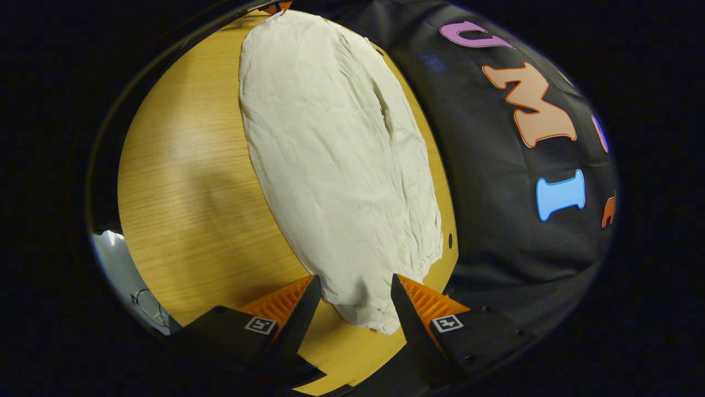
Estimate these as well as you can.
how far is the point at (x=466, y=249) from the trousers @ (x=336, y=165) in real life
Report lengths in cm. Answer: 69.8 cm
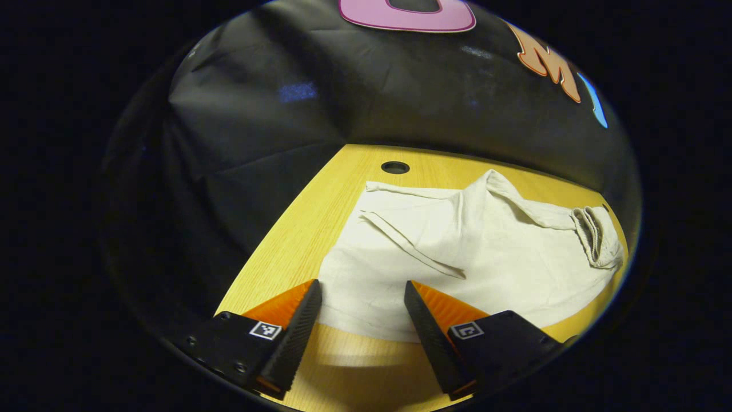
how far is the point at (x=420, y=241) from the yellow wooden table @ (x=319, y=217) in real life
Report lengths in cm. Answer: 12.4 cm
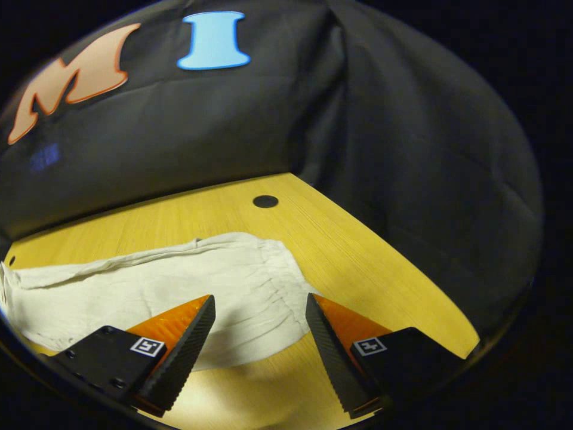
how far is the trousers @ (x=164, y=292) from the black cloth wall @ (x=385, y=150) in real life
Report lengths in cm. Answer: 64.9 cm
